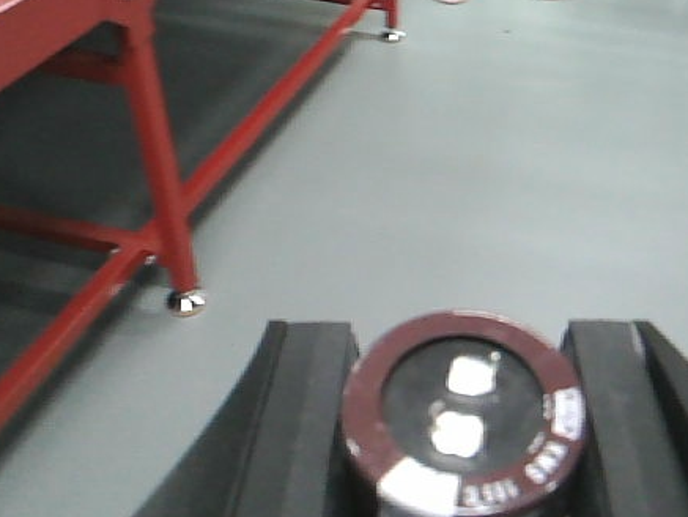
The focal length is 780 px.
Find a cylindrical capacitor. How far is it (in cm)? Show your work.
Position in the image: (463, 405)
Edge pixels: (345, 440), (581, 440)
Apparent size = 581 - 345 = 236 px
Real size: about 2.9 cm
Depth = focal length * real size / apparent size = 780 * 2.9 / 236 = 9.6 cm
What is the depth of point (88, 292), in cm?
149.1
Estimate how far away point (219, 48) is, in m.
2.538
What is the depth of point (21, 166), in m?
2.016
